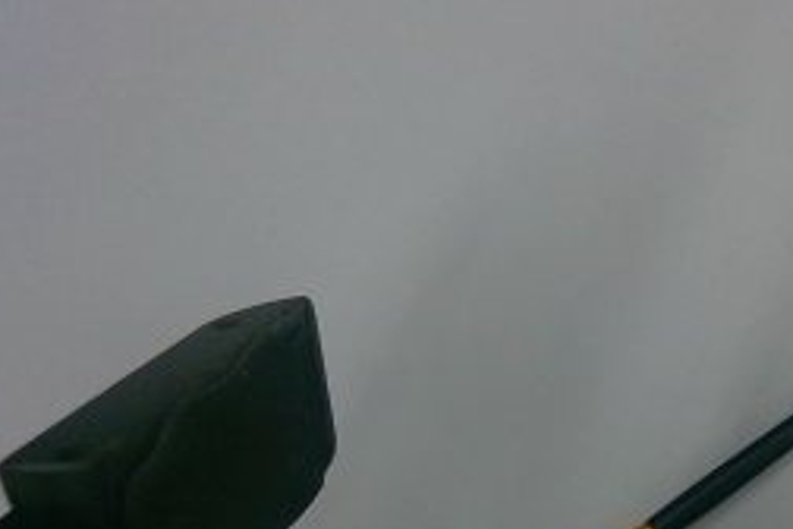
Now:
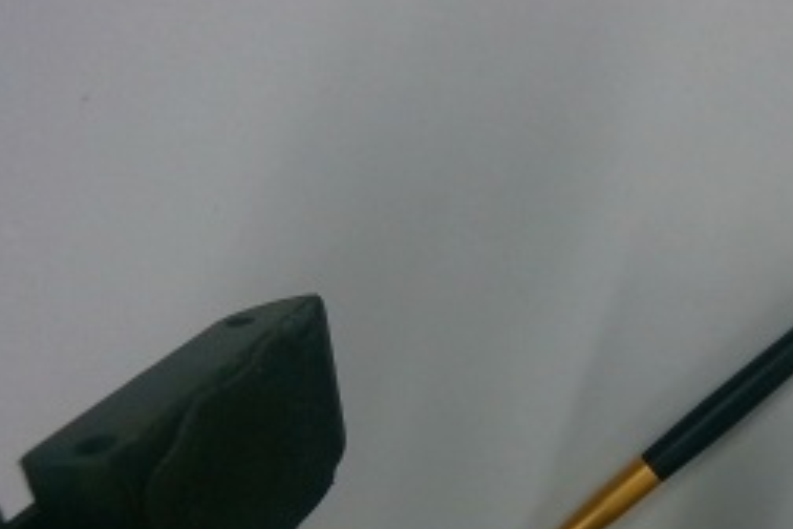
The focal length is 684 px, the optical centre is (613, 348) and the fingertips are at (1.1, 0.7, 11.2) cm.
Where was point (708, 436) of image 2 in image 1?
[704, 505]
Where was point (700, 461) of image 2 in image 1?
[697, 527]
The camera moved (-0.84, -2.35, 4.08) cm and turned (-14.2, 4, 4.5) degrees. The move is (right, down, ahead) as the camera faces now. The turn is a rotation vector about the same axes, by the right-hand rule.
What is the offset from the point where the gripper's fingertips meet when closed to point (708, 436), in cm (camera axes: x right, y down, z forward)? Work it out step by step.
Match in image 1: (704, 505)
Lens distortion: small
With the camera's turn undone = (704, 505) rotated by (14.2, -4, -4.5) degrees = (659, 327)
Disparity in y = 327 - 436 = -109 px
Pixels from centre = 327 - 348 = -21 px
Depth = (focal length × move down - pixels from centre × move ahead) / disparity = (684 × (-2.35) - (-21) × 4.08) / (-109) = (-1607.4 - (-85.68)) / (-109) = -1521.72 / (-109) = 14.0 cm
Right of the camera = (x - centre x) × depth / focal length = (708 - 613) × 14.0 / 684 = 1.9 cm
Down from the camera = (y - centre y) × depth / focal length = (436 - 348) × 14.0 / 684 = 1.8 cm
From the fingertips = (right, down, depth) - fingertips = (1.9, 1.8, 14.0) - (1.1, 0.7, 11.2) = (0.8, 1.1, 2.8) cm
Between the fingers? no
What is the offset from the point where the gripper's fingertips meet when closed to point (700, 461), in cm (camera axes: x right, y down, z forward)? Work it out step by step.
Match in image 1: (697, 527)
Lens distortion: small
With the camera's turn undone = (697, 527) rotated by (14.2, -4, -4.5) degrees = (654, 348)
Disparity in y = 348 - 461 = -113 px
Pixels from centre = 348 - 348 = 0 px
Depth = (focal length × move down - pixels from centre × move ahead) / disparity = (684 × (-2.35) - 0 × 4.08) / (-113) = (-1607.4 - 0) / (-113) = -1607.4 / (-113) = 14.2 cm
Right of the camera = (x - centre x) × depth / focal length = (700 - 613) × 14.2 / 684 = 1.8 cm
Down from the camera = (y - centre y) × depth / focal length = (461 - 348) × 14.2 / 684 = 2.3 cm
From the fingertips = (right, down, depth) - fingertips = (1.8, 2.3, 14.2) - (1.1, 0.7, 11.2) = (0.7, 1.6, 3.0) cm
Between the fingers? no
